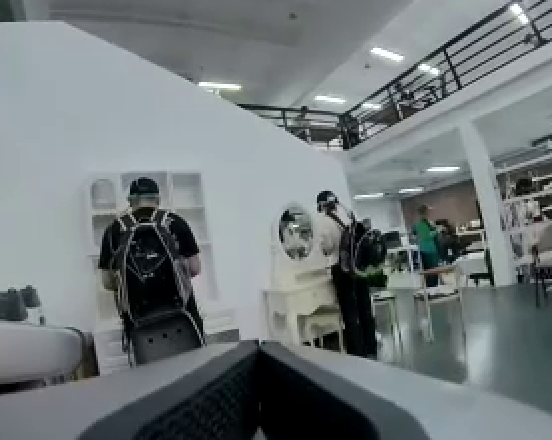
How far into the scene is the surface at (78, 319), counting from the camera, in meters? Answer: 1.999 meters.
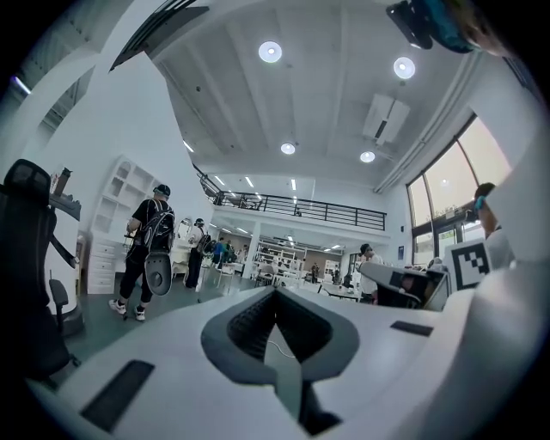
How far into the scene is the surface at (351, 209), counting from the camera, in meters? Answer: 5.106 meters.
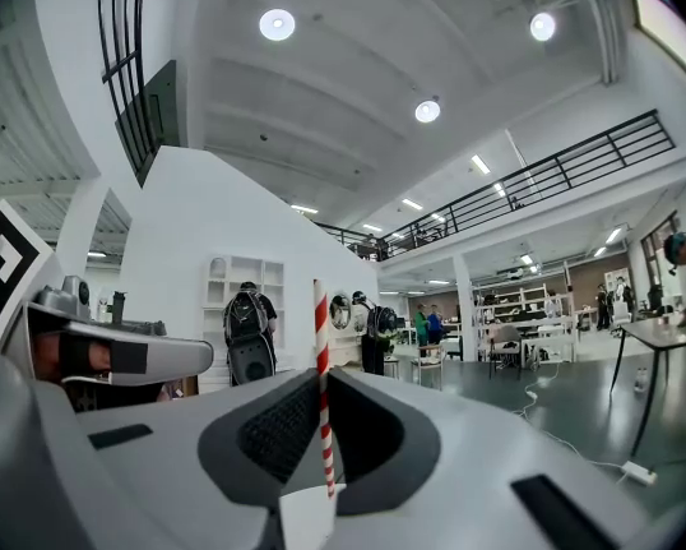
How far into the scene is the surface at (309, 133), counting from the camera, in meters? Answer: 4.819 meters.
